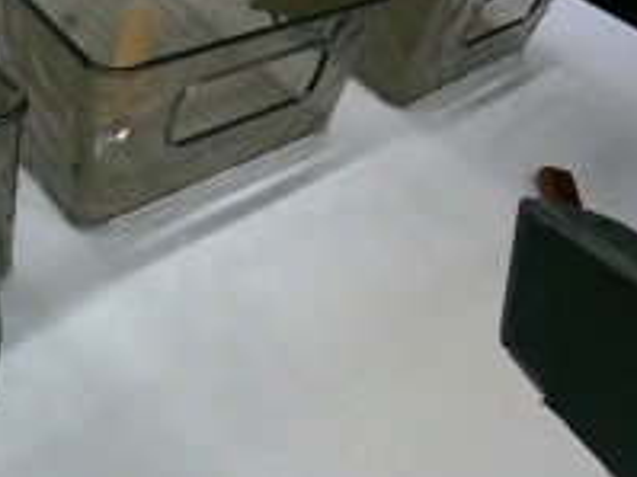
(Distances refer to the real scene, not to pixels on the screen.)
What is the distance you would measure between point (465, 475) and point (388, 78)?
21.3cm

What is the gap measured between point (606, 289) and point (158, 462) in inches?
6.38

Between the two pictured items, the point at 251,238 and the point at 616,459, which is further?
the point at 251,238

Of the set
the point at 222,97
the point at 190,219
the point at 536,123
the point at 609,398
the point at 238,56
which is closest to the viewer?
the point at 609,398

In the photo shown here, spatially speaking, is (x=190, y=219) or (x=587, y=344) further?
(x=190, y=219)

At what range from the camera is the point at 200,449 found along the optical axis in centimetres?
21.9

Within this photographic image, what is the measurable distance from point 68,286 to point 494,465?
0.159m

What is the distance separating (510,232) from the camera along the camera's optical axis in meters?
0.345

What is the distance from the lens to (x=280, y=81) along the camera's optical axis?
14.08 inches

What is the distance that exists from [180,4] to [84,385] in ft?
0.811

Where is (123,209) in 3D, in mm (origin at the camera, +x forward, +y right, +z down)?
(267, -77, -11)

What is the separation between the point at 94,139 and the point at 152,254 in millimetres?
56

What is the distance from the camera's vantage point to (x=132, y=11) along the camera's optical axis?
1.120 feet

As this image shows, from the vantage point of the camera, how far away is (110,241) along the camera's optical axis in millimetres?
260

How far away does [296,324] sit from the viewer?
26.5cm

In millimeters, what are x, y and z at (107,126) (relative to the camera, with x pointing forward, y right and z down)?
(224, -71, -38)

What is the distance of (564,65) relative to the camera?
19.04 inches

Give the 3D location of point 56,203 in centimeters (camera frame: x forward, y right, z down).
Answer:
(26.3, -10.4, -1.4)

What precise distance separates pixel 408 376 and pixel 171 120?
12.7 cm

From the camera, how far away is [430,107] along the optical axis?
39.7cm

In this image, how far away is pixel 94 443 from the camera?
20.8 cm

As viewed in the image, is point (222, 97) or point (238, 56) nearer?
point (238, 56)

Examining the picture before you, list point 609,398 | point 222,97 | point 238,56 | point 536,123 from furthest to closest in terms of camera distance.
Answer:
point 536,123
point 222,97
point 238,56
point 609,398
